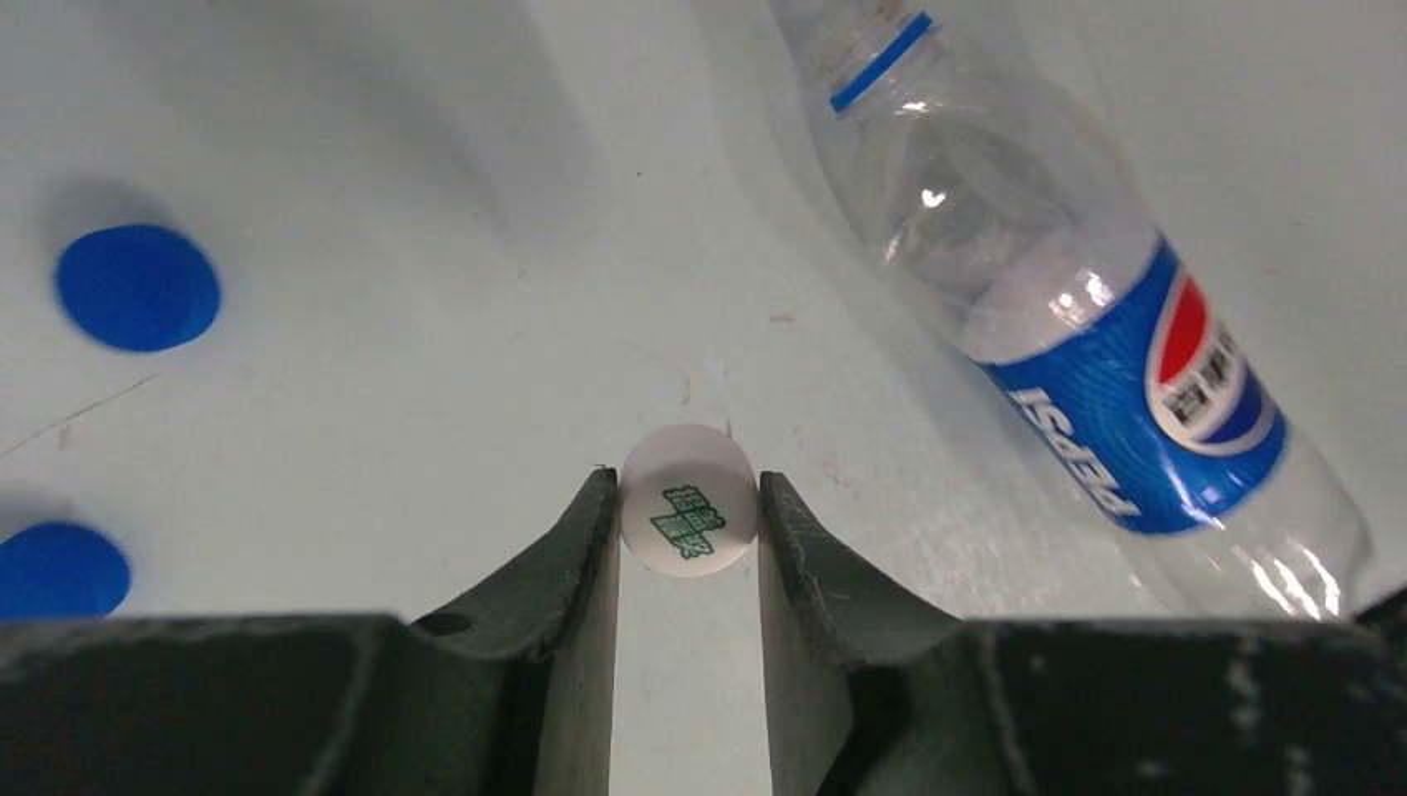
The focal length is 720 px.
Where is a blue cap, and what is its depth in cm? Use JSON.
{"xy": [138, 289], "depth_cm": 17.0}
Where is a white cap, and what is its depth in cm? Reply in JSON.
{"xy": [686, 514], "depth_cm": 14.0}
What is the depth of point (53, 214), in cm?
16.8
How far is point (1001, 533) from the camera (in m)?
0.25
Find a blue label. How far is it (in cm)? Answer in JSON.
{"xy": [1145, 402], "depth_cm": 18.4}
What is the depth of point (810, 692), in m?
0.06
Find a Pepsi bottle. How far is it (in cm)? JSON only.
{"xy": [974, 169], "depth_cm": 20.0}
